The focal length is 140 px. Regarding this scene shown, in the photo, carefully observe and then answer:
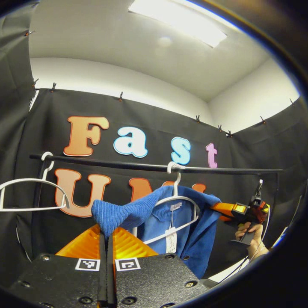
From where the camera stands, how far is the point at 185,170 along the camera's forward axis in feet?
1.09

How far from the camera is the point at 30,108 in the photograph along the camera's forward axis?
63.3 cm

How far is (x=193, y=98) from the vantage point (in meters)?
2.43

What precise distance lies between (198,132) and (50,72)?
7.056ft

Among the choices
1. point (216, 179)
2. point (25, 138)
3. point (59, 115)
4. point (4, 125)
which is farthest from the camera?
point (216, 179)

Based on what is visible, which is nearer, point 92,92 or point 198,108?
point 92,92

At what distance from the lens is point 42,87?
0.74 m

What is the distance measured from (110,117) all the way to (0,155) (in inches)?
29.47

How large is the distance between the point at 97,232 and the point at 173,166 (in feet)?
0.81

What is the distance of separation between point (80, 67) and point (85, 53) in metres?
0.36

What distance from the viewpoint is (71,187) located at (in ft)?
1.97

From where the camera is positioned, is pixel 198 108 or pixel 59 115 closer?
pixel 59 115

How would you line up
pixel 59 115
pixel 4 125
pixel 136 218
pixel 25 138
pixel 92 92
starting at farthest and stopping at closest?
pixel 92 92, pixel 59 115, pixel 25 138, pixel 4 125, pixel 136 218

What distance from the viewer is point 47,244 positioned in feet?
1.48

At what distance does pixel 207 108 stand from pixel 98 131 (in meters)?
2.53

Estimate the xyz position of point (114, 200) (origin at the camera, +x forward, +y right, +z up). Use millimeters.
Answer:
(688, -201, -294)

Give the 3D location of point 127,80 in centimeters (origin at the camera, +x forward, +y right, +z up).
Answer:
(179.1, -31.1, 127.8)

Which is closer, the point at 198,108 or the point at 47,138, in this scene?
the point at 47,138

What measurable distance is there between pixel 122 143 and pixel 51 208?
60.7cm

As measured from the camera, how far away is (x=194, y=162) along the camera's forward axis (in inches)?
41.23

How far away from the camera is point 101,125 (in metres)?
0.82

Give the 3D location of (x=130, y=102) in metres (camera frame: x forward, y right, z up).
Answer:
(1.020, -0.163, 0.469)

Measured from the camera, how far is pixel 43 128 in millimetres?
642
